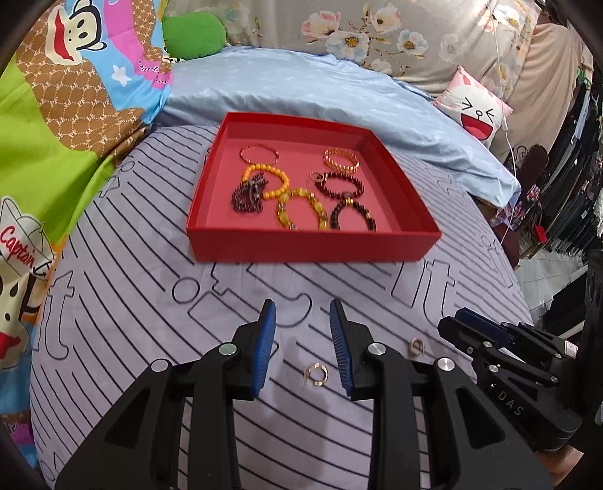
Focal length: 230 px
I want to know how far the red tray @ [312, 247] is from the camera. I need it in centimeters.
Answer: 19.5 cm
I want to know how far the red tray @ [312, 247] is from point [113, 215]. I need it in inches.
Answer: 9.2 in
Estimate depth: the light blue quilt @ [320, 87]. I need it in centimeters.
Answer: 52.2 cm
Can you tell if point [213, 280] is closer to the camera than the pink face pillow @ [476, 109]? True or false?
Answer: true
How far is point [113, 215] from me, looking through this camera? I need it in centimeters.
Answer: 20.4 cm
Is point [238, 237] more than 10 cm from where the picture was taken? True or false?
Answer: true
